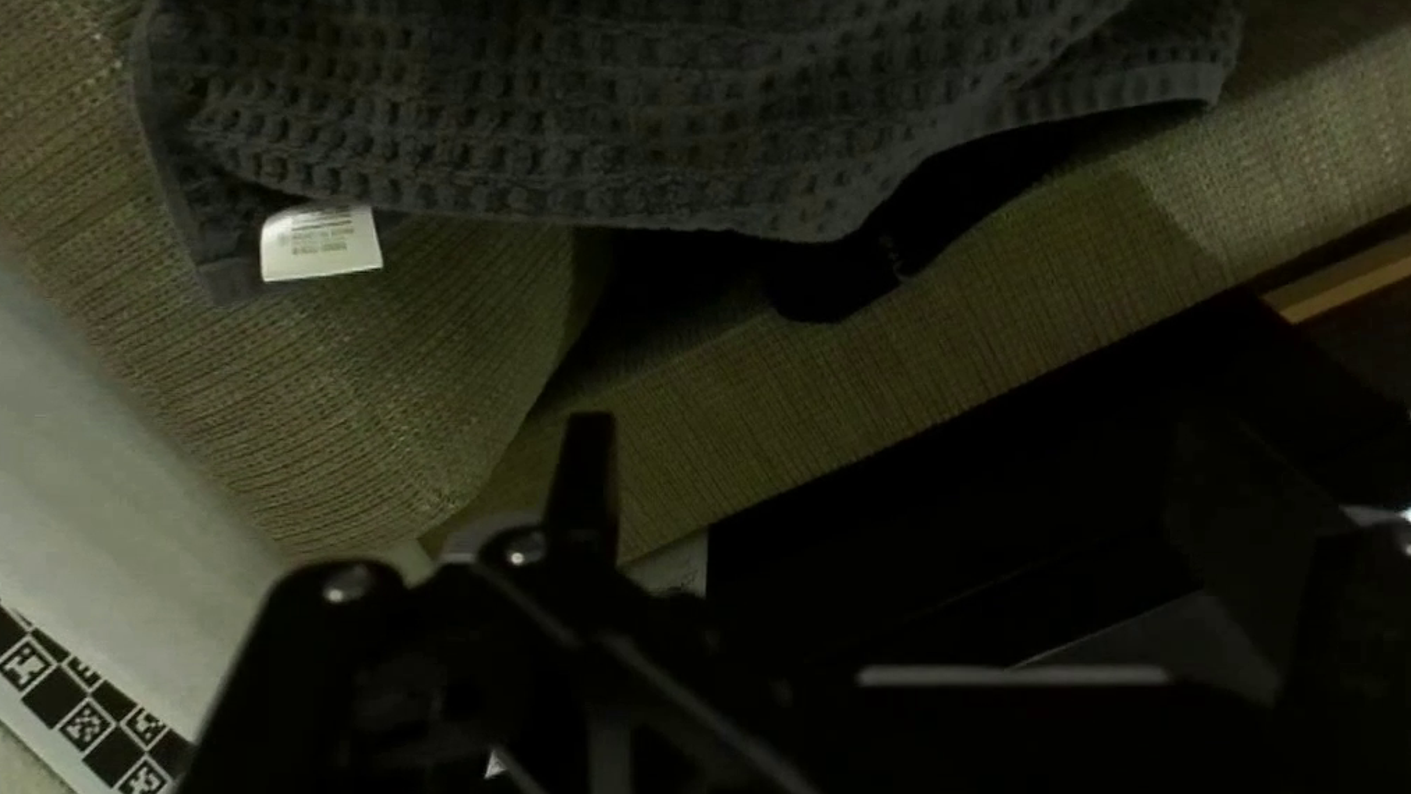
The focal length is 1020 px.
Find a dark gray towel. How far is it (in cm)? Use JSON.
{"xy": [637, 103], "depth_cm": 33.4}
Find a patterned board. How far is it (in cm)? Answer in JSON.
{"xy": [11, 424], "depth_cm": 43.2}
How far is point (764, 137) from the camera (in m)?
0.342
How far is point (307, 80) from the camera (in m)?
0.368
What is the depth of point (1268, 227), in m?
0.526
